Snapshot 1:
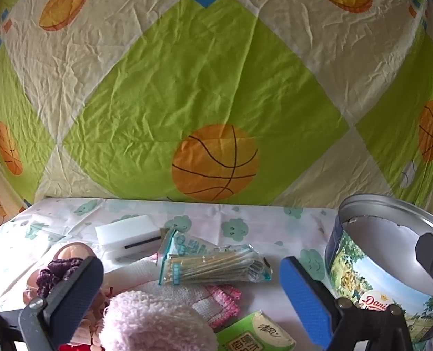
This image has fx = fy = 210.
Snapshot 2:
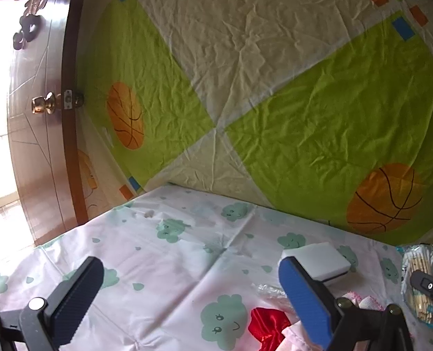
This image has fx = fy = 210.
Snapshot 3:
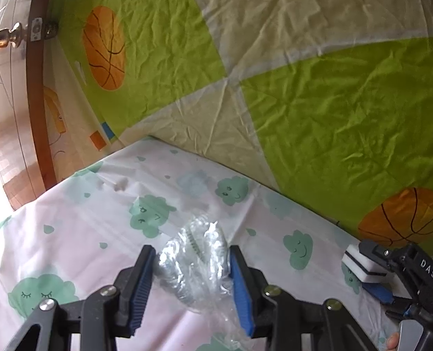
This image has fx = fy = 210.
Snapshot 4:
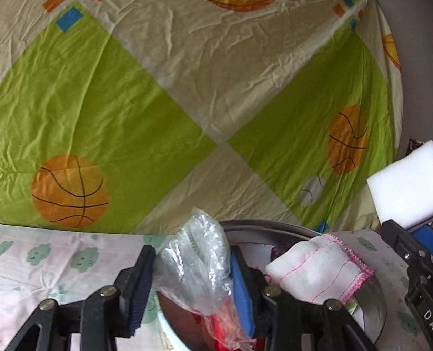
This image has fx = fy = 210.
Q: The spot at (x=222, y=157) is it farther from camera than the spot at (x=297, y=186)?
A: nope
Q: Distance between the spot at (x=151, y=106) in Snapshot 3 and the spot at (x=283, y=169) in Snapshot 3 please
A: around 22.0 cm
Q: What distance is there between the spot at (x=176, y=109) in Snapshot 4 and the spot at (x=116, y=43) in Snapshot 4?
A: around 13.8 cm
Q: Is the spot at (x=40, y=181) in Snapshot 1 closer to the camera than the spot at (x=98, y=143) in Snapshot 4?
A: nope
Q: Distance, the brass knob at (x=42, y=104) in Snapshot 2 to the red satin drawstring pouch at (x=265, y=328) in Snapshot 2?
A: around 66.4 cm
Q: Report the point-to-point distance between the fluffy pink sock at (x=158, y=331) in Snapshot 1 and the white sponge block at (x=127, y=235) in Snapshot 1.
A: around 19.0 cm
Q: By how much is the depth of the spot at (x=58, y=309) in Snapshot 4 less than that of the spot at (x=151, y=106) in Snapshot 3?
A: 26.0 cm
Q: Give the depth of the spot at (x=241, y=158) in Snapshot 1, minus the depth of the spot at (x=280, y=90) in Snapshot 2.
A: 5.7 cm
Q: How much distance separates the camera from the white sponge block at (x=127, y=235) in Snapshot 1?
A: around 25.4 cm
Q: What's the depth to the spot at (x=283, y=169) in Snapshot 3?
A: around 26.9 cm
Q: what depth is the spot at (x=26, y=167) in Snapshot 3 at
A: around 43.2 cm
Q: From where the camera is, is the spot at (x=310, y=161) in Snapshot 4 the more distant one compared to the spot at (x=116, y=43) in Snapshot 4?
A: yep
